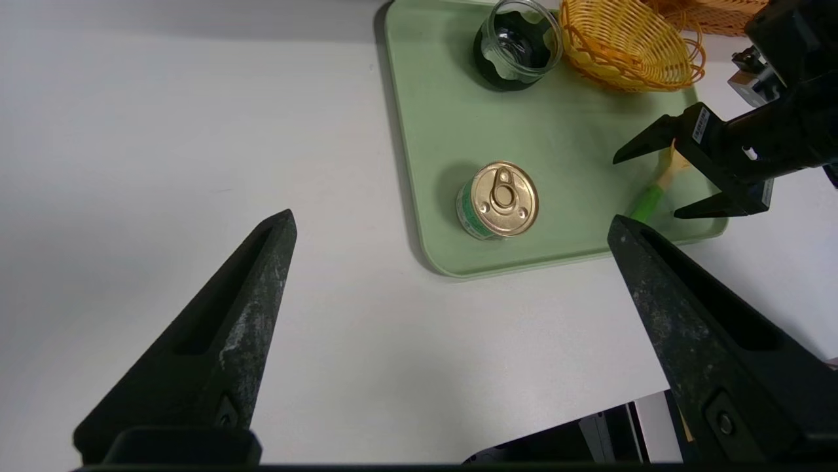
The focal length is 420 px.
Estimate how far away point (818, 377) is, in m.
0.069
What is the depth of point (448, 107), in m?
0.396
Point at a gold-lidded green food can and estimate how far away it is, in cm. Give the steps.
Position in the image: (499, 195)
Edges: (457, 210), (536, 190)
Span in pixels = sqrt((536 - 457)^2 + (210 - 190)^2) = 81 px
Physical span ≈ 7.1 cm
Depth = focal length * physical span / span in pixels = 420 * 7.1 / 81 = 36.8 cm
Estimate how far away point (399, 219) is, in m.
0.362
